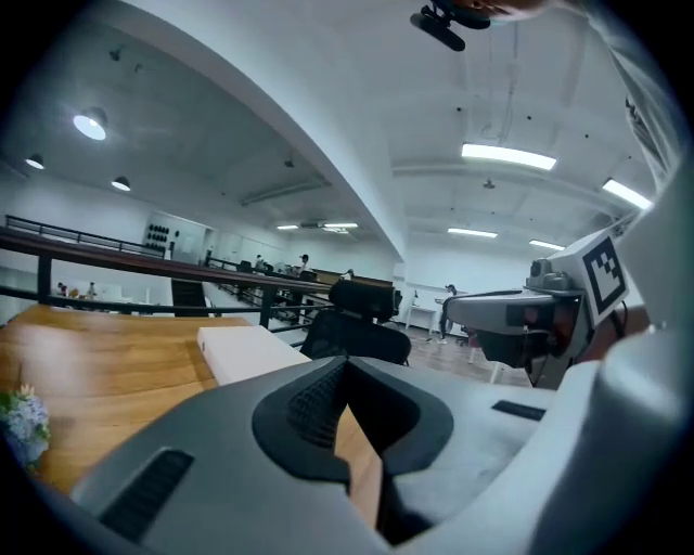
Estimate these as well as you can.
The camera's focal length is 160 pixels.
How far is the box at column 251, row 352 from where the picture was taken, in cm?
Maybe 39.4 cm.
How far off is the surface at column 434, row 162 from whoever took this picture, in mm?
It's roughly 2315 mm from the lens.
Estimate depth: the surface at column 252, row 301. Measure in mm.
3488 mm, roughly.
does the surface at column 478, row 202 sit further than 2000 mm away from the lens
Yes.
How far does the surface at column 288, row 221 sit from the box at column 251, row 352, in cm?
Roughly 590.2 cm in a straight line.
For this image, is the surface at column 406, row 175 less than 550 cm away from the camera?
Yes.
